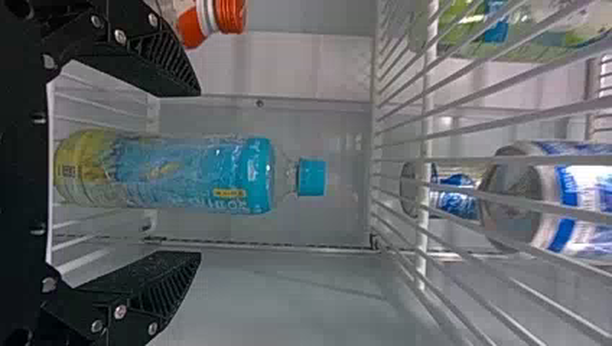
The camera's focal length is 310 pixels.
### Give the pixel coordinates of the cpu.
No cpu visible

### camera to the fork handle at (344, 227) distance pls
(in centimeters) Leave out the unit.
No fork handle in view

### Would you say the point at (197, 51) lies more than 70 cm from where the camera is?
No

